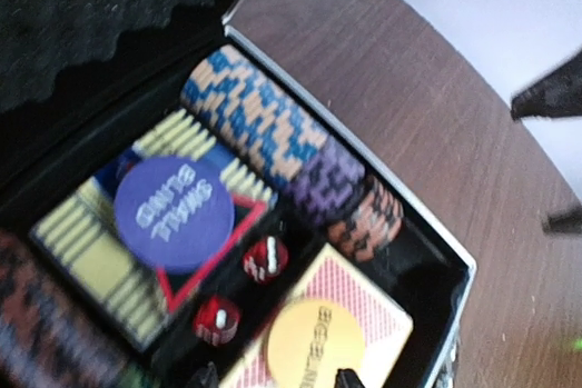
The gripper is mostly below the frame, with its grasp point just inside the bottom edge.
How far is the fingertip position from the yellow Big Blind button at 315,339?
About 6.0 centimetres.
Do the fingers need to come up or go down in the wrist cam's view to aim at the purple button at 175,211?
Up.
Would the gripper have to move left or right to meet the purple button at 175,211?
Left.
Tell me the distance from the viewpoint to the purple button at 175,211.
About 13.8 centimetres.
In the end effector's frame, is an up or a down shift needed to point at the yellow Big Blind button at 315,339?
Down.
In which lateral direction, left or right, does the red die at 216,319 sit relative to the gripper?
Left.
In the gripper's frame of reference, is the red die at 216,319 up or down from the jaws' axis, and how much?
Down 2.2 centimetres.
